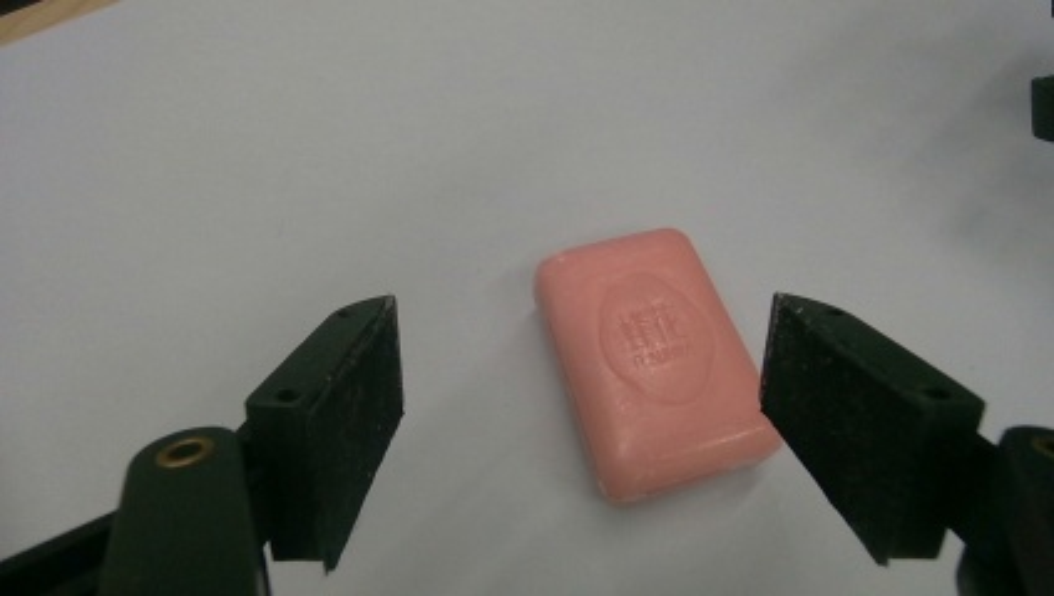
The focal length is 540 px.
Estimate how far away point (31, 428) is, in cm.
17.1
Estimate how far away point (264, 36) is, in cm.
26.9
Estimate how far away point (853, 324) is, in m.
0.086
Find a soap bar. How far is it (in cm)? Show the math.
Pixel: (659, 371)
Opposite edges: (614, 239), (695, 477)
Size in the image = sqrt((695 - 614)^2 + (477 - 239)^2) = 251 px
Physical size ≈ 7.5 cm
Distance = focal length * physical size / size in the image = 540 * 7.5 / 251 = 16.1 cm
